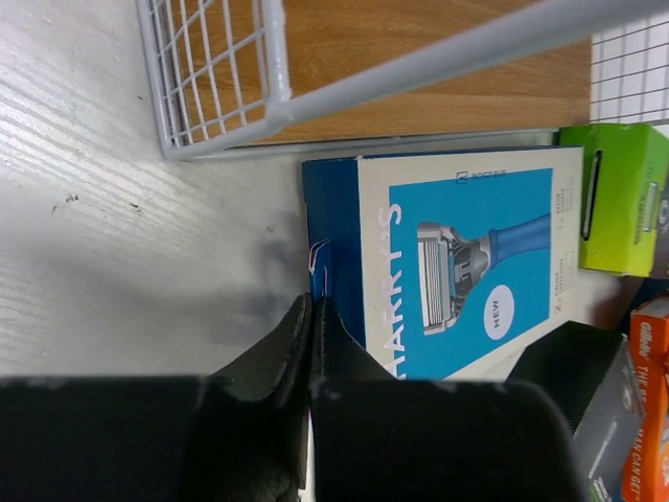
What's the range from the camera to the spot at pixel (526,177) (inches)? Answer in JSON.
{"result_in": 8.3}
distance camera the blue-and-white pack at (460,261)
Report lengths in inches. Answer in JSON.
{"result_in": 7.2}
What's the camera depth reading for the shelf at (469,105) (inches)? Answer in JSON.
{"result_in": 8.5}
What's the range from the camera to the spot at pixel (86,84) (inches)? Answer in JSON.
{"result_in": 5.0}
Can you tell how far the spot at pixel (156,218) is from the camera (inches)? Answer in JSON.
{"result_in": 5.7}
